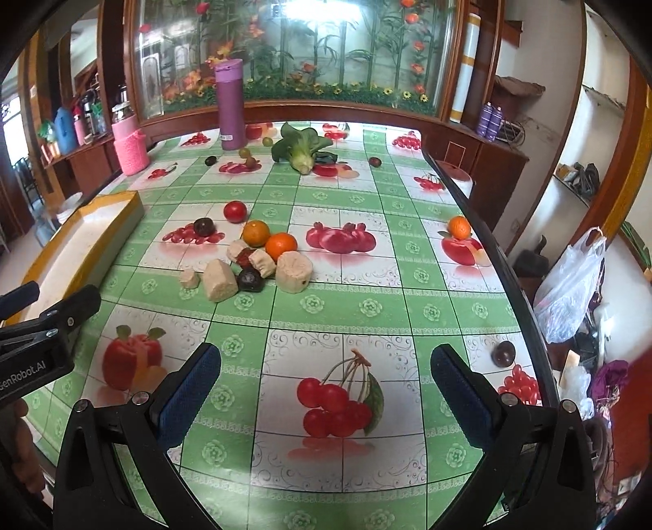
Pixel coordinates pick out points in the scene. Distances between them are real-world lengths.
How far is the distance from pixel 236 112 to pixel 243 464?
1.983 ft

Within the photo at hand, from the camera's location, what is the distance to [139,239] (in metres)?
0.291

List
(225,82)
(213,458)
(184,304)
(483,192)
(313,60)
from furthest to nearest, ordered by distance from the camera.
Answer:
(483,192) → (313,60) → (225,82) → (184,304) → (213,458)

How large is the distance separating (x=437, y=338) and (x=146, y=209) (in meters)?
0.466

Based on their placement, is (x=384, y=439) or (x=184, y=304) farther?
(x=184, y=304)

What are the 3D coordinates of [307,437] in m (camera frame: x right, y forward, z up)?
(-0.012, 0.159, -0.124)

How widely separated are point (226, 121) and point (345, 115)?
0.847 m

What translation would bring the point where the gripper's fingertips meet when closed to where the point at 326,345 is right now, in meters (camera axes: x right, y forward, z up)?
(0.001, 0.085, -0.028)

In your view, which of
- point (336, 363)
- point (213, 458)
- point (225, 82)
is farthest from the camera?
point (225, 82)

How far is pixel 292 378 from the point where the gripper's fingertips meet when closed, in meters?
0.084

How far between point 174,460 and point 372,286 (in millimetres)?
255

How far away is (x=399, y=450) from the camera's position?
15.2 cm

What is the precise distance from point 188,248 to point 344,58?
1.304 metres

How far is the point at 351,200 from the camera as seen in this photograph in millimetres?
376

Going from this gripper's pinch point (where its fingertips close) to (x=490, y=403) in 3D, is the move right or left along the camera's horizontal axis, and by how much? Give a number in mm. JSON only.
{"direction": "right", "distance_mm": 52}

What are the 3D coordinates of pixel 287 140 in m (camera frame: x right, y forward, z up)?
(-0.068, 0.415, 0.242)

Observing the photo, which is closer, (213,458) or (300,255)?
(213,458)

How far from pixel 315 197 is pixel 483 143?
1237 millimetres

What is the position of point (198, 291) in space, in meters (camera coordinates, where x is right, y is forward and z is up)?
(-0.133, 0.243, -0.020)

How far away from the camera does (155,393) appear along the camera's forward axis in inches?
2.50

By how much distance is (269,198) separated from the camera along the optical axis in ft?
1.201

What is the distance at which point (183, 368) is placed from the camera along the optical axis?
80mm

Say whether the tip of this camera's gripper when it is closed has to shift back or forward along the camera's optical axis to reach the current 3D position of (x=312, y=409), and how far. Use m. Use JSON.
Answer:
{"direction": "forward", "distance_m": 0.045}

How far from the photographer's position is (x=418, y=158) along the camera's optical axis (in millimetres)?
540

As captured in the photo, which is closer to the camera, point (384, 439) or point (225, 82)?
point (384, 439)

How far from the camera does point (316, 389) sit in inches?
7.31

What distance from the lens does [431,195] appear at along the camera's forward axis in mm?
418
